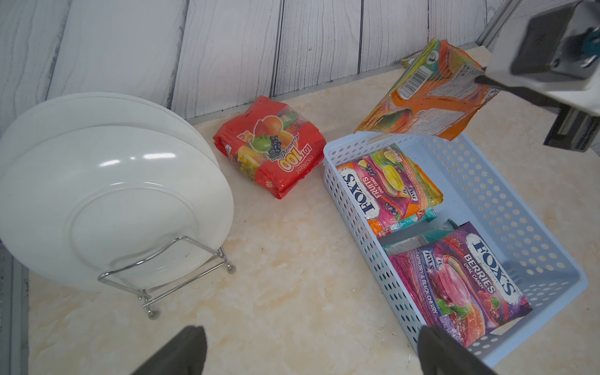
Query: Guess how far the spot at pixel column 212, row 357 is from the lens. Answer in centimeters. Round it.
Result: 30 cm.
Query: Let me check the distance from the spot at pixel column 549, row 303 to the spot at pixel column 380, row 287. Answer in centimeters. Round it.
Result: 21 cm.
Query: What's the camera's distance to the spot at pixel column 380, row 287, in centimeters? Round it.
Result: 35 cm.
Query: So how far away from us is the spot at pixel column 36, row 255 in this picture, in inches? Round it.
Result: 8 in.
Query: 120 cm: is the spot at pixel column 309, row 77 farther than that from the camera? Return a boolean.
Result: False
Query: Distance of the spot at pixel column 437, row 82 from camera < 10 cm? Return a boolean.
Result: False
